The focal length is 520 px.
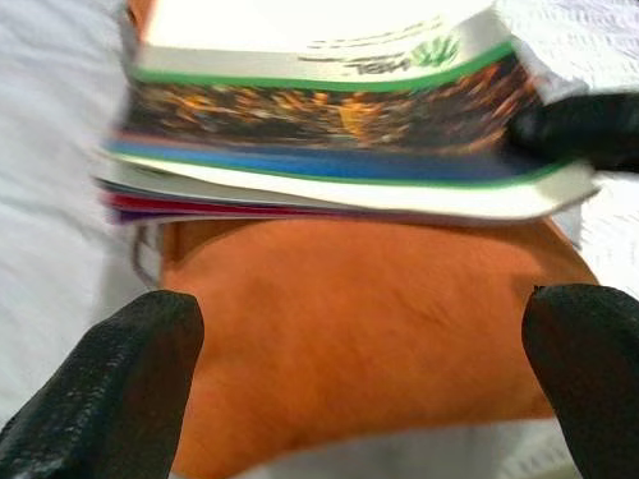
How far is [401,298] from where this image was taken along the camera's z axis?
0.191 meters

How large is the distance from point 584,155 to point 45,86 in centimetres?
41.9

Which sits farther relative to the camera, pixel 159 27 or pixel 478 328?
pixel 159 27

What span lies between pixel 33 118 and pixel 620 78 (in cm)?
74.0

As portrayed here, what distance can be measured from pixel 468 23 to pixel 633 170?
146 millimetres

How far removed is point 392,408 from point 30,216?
0.932 feet

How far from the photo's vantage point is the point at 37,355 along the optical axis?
290 millimetres

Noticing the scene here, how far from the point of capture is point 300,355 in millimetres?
176

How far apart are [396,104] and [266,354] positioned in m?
0.151

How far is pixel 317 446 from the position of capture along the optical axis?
18.3 cm

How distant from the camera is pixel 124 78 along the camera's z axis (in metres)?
0.472

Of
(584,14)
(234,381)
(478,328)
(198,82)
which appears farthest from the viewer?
(584,14)

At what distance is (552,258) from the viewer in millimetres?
221

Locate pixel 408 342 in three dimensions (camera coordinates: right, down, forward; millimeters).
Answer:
(33, 38, 187)

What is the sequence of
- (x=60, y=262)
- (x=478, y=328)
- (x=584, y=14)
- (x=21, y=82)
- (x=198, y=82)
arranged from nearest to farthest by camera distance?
(x=478, y=328), (x=198, y=82), (x=60, y=262), (x=21, y=82), (x=584, y=14)

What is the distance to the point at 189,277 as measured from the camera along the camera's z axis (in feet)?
0.644

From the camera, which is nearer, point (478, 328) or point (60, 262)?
point (478, 328)

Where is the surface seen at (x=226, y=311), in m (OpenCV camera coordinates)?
(-0.032, 0.025, 0.181)

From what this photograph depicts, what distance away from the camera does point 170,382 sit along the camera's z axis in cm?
8.3

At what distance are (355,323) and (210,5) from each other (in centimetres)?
23.6

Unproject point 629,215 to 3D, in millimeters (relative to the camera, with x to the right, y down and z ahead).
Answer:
(319, -25, 522)

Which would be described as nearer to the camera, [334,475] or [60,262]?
[334,475]

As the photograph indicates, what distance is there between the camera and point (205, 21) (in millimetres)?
306
